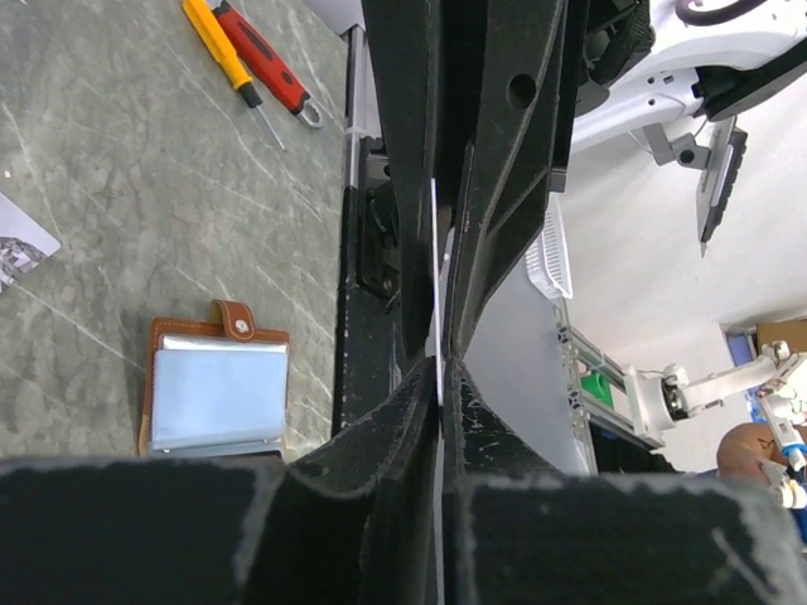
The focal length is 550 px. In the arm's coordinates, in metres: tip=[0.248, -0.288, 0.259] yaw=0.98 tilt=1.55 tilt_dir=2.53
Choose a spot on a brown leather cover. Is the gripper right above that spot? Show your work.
Brown leather cover: at (230, 324)
Going straight down, the gripper lands at: (55, 520)
Offset right in the picture ≈ 0.035 m
Offset up in the picture ≈ 0.124 m
Picture right, in the arm's axes = (cos(yaw), sin(yaw)) = (cos(0.98), sin(0.98)) = (0.557, 0.830)
Picture up, in the arm's axes = (-sin(yaw), cos(yaw)) = (-0.830, 0.557)
Move = offset right × picture right + offset up × picture up = 0.035 × (0.557, 0.830) + 0.124 × (-0.830, 0.557) = (-0.083, 0.098) m
New position = tip + move = (0.248, -0.288) + (-0.083, 0.098) = (0.165, -0.190) m
Distance to move = √((-0.083)² + 0.098²) = 0.128 m
Lined up (within 0.02 m)? 0.128 ≥ 0.02, so no
